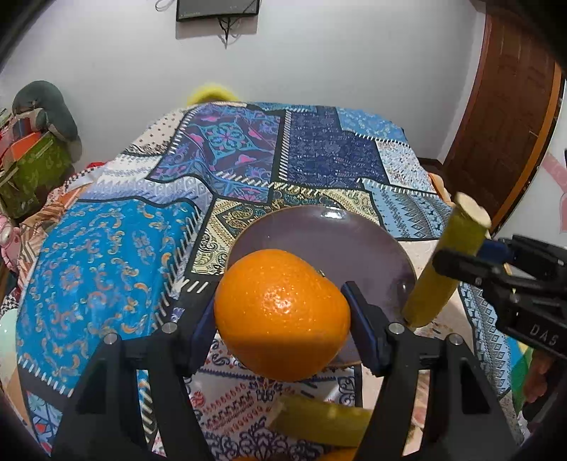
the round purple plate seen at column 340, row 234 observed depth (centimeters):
25.2
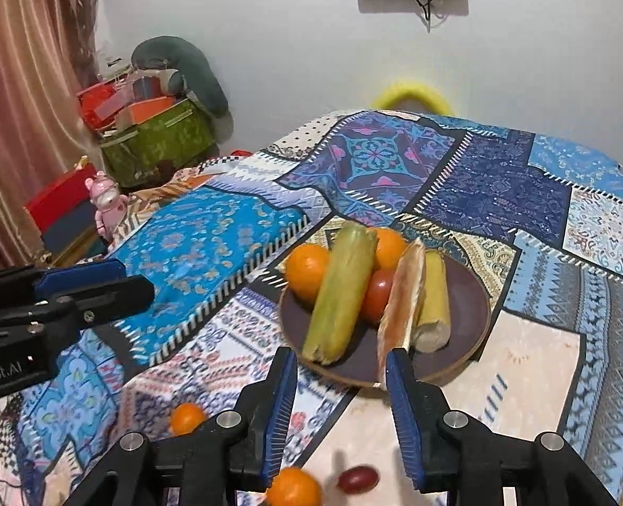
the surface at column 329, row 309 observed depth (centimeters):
24.2
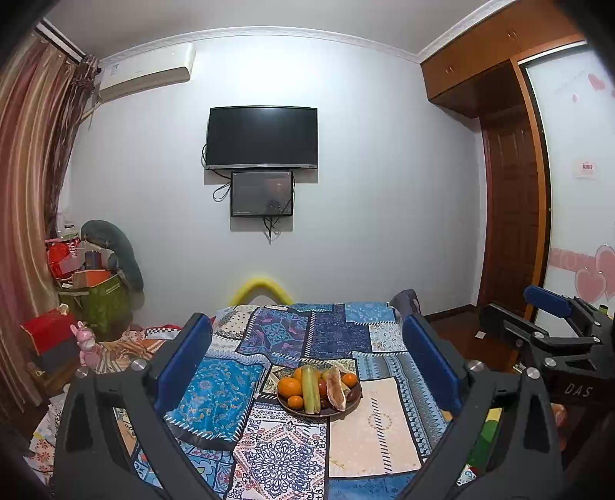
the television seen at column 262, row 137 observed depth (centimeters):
137.7
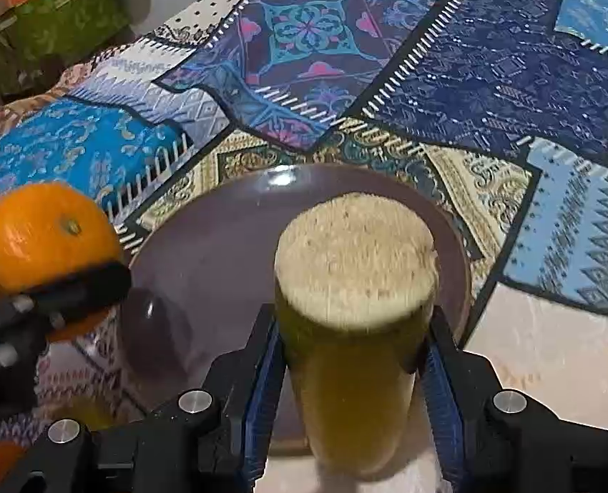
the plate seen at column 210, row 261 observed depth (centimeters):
26.8
